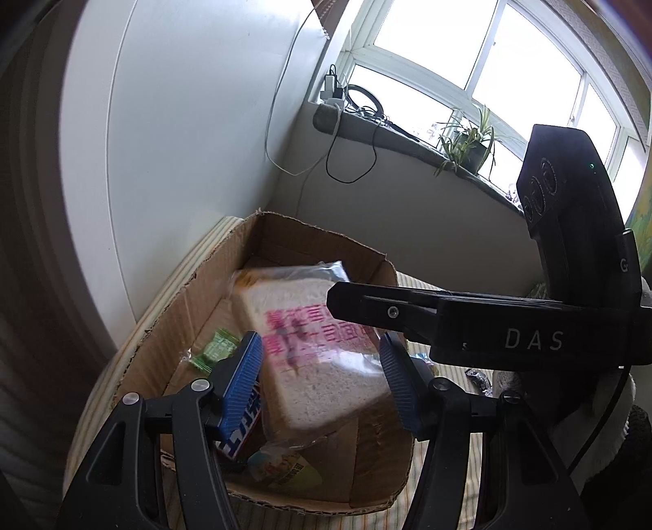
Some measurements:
farther-by the point at [279, 238] vs the point at [109, 284]	15.9 centimetres.
the point at [364, 84] / the point at [279, 238] distance	131.1 centimetres.
the point at [364, 84] minus the point at [301, 104] depth	52.9 centimetres.
